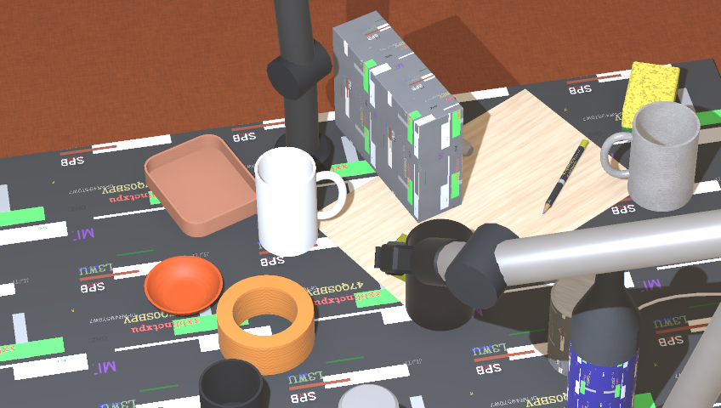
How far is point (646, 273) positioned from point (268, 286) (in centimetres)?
45.6

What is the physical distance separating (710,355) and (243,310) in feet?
2.180

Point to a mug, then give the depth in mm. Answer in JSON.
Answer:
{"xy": [291, 201], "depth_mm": 3103}

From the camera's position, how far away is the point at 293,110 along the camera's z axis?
10.448ft

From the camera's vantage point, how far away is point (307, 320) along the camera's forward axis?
3.036 m

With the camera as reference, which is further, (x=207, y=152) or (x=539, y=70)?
(x=539, y=70)

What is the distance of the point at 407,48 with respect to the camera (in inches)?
125.30

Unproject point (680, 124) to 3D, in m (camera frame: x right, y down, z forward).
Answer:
(0.390, -0.097, 3.207)

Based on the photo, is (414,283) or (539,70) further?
(539,70)

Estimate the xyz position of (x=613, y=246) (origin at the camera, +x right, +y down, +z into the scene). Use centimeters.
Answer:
(24.4, 4.1, 253.5)

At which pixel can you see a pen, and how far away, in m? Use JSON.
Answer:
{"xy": [565, 175], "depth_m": 3.249}

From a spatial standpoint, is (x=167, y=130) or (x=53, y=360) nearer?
(x=53, y=360)

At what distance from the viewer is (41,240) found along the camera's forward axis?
3196mm

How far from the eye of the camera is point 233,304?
3.055 m

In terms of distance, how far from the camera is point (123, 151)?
129.99 inches

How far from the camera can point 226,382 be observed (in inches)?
117.43

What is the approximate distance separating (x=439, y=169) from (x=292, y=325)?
0.928 feet

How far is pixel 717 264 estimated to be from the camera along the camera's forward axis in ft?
10.347

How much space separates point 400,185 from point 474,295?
2.052 ft
